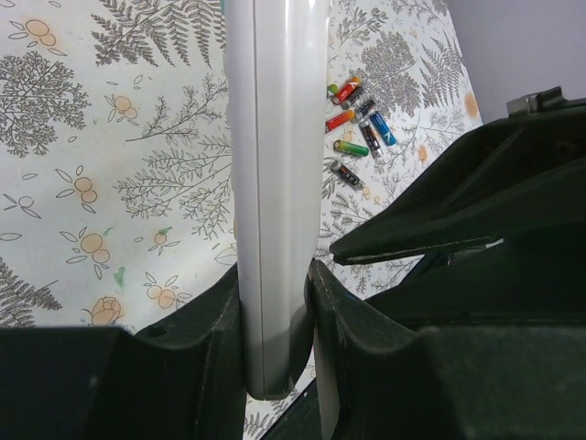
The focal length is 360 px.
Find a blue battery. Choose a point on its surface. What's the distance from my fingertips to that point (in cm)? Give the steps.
Where the fingertips would meet: at (282, 266), depth ≈ 14.9 cm
Blue battery: at (377, 119), depth ≈ 39.5 cm
Ahead = object depth − fingertip depth = 39.5 − 14.9 = 24.6 cm
Right of the fingertips ≈ 10.3 cm
Down from the fingertips ≈ -13.2 cm
Straight-line distance = √(ahead² + right² + down²) = √(24.6² + 10.3² + (-13.2)²) = 29.8 cm
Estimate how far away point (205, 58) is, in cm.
27.9
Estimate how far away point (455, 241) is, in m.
0.109
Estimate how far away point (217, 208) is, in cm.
27.6
